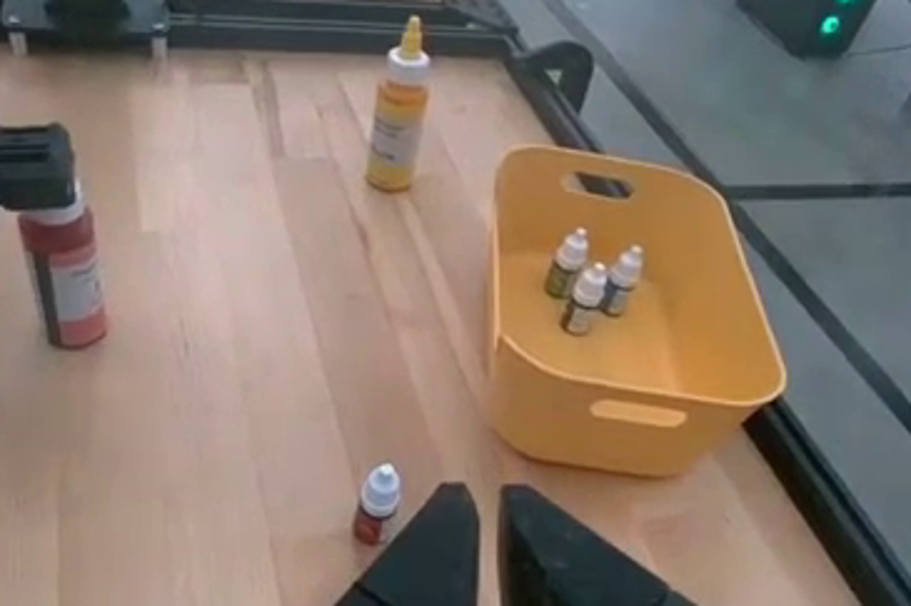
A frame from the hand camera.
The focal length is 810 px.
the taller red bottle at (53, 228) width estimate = 3.2 centimeters
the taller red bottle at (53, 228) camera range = 39.2 centimeters
